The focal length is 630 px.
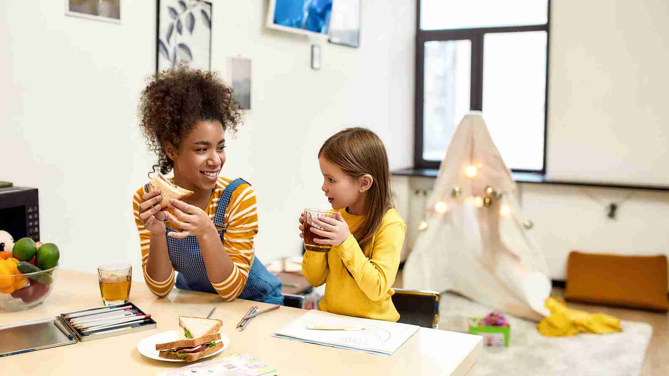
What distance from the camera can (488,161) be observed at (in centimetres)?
376

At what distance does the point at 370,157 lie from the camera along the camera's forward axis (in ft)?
5.34

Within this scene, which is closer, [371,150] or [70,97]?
[371,150]

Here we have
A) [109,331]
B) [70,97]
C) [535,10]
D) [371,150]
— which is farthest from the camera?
[535,10]

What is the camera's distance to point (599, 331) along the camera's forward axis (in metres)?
3.51

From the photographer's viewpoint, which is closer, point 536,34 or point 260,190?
point 260,190

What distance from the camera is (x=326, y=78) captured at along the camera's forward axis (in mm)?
4059

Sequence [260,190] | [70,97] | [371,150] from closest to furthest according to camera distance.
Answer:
[371,150]
[70,97]
[260,190]

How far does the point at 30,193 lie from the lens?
1.83m

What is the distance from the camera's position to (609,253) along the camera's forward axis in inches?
175

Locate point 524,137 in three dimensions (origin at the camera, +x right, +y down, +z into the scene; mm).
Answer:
(1472, -394, 4914)

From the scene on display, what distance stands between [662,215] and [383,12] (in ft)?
7.93

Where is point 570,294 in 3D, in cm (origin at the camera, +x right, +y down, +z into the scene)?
(159, 71, 425)

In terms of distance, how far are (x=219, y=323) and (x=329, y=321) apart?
0.26 metres

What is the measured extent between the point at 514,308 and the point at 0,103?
294cm

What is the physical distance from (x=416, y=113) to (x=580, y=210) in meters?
1.54

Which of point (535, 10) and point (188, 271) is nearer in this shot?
point (188, 271)

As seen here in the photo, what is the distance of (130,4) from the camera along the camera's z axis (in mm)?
2609

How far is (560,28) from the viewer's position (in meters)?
4.47

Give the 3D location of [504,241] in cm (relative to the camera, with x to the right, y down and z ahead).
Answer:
(101, 32, 377)

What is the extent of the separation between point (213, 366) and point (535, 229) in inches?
153

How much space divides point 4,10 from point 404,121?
3459 millimetres

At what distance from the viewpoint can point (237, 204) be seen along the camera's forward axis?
1700mm
